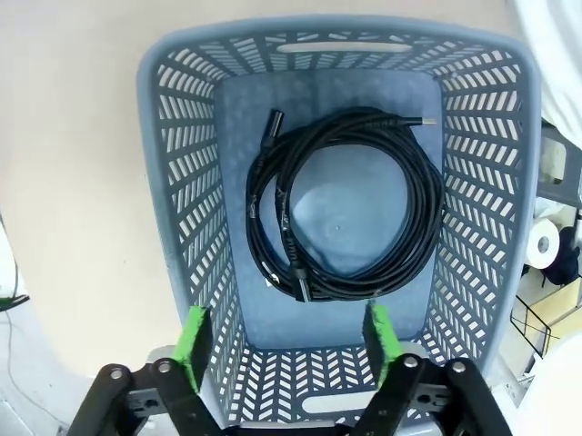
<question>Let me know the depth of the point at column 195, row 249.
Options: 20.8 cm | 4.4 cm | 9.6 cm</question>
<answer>20.8 cm</answer>
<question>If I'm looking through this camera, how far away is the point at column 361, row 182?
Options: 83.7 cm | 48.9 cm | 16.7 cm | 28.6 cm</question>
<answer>28.6 cm</answer>
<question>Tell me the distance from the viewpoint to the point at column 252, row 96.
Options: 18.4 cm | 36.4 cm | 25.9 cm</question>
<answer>25.9 cm</answer>
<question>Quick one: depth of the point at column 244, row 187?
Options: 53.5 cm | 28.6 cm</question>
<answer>28.6 cm</answer>
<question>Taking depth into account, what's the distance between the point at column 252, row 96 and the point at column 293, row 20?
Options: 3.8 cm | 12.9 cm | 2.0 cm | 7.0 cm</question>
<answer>12.9 cm</answer>
